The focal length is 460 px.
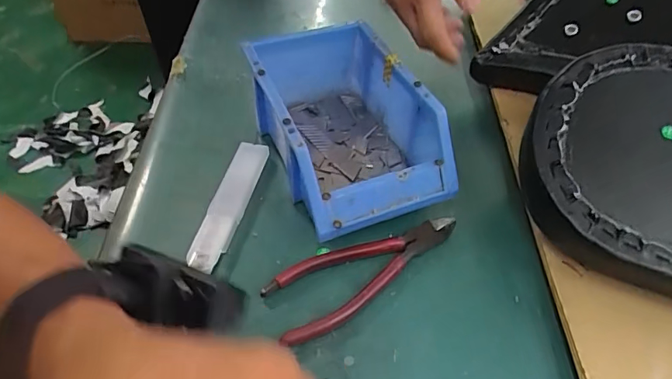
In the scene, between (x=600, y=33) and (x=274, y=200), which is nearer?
(x=274, y=200)

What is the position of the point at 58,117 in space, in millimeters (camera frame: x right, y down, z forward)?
(-858, -222, 1437)

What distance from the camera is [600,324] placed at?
304 millimetres

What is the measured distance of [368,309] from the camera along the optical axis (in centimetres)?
31.9

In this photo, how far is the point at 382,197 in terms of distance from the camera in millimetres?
340

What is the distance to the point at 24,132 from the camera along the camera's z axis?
1.40 m

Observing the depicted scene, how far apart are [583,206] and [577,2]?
0.808 ft

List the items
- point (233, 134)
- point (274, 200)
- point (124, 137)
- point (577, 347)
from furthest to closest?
point (124, 137) > point (233, 134) > point (274, 200) > point (577, 347)

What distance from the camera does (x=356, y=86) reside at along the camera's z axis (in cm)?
46.4

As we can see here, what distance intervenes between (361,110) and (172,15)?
539 mm

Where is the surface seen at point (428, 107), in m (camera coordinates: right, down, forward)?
(0.071, -0.062, 0.353)

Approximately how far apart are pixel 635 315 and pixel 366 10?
51.3 cm

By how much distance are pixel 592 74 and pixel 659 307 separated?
6.59 inches

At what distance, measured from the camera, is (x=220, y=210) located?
14.47 inches

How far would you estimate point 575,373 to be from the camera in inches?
11.21

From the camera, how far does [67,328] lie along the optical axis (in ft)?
0.53

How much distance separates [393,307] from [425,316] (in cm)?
2.3

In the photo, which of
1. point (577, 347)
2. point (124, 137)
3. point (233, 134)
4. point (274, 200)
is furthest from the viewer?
point (124, 137)

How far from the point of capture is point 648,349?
29.3cm

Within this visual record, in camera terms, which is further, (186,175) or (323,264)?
(186,175)

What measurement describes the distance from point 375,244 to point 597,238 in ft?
0.48

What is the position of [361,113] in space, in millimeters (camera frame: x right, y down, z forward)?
(24, -74, 450)

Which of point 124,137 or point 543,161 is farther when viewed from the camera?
point 124,137
